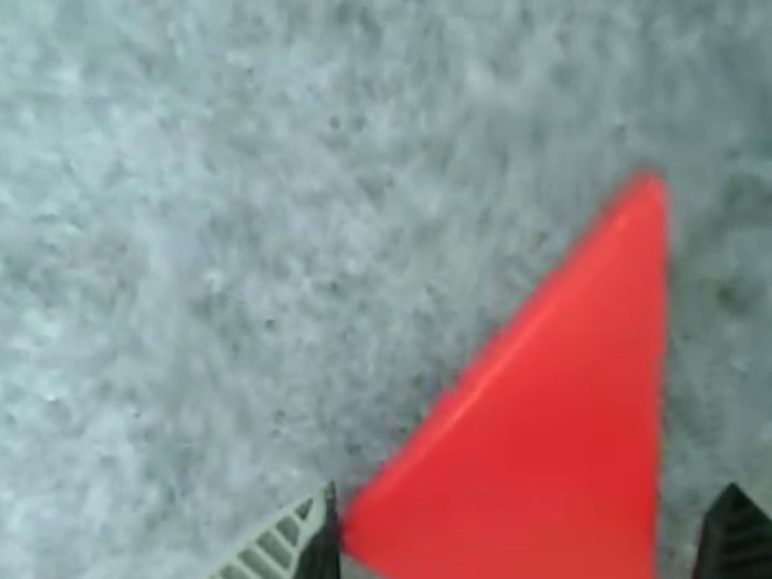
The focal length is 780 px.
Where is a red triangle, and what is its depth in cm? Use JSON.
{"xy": [513, 512], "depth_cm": 10.4}
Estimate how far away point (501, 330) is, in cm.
10.0
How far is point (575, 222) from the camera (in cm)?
9.5
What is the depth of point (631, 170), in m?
0.093
